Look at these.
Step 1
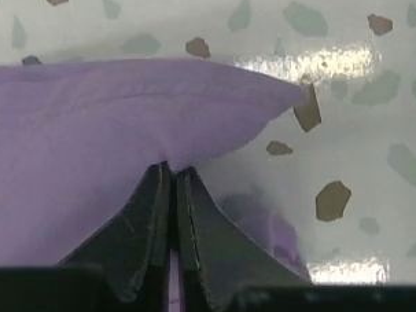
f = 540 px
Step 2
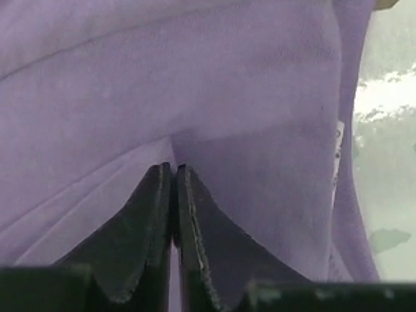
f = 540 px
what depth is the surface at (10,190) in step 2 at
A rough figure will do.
Maybe 172 mm.
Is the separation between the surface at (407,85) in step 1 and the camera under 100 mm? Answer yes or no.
no
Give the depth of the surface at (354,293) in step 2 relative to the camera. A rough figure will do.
The camera is 34 mm from the surface at (354,293) in step 2.
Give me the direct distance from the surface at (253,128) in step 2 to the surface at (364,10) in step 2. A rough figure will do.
45 mm
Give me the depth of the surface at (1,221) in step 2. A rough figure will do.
That's 177 mm.
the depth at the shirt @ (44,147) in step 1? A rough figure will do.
Estimated at 230 mm.
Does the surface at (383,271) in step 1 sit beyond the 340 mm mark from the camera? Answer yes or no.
no
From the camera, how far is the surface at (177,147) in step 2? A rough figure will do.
That's 164 mm.
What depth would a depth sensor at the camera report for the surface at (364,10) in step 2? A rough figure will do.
The surface at (364,10) in step 2 sits about 151 mm away.
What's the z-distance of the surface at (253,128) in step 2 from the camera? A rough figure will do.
Depth: 158 mm.
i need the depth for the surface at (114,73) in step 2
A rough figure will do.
Maybe 155 mm.
